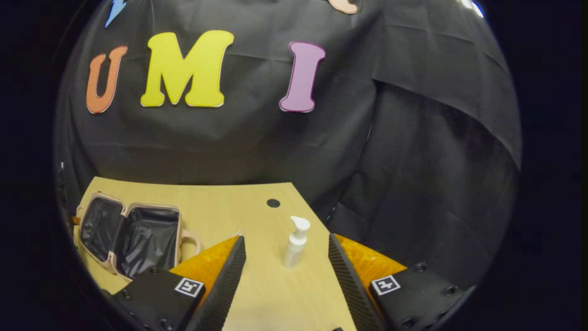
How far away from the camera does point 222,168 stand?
2.434 feet

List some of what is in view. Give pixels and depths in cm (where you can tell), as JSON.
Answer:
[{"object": "slim white pump bottle", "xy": [295, 243], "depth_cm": 43.1}, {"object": "pale wooden table", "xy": [262, 307]}]

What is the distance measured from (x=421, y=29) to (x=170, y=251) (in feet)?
4.399

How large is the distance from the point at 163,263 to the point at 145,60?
2.413ft

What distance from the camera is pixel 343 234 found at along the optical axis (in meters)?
1.101

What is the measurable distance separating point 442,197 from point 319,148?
60.9cm

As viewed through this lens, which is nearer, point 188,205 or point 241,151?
point 188,205

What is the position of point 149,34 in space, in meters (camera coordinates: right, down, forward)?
(-0.518, -0.518, 0.379)

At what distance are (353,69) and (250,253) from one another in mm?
900

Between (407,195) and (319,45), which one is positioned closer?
(319,45)

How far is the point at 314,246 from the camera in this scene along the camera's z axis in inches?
22.32

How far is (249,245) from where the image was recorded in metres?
0.526

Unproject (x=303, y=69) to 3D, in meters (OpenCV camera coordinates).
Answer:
(0.037, -0.403, 0.643)

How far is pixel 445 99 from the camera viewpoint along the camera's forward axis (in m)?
0.550

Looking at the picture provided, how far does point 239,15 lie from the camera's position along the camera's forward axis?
0.474m

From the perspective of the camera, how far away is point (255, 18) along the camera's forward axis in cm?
50.0

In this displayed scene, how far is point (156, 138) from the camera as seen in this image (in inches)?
22.64
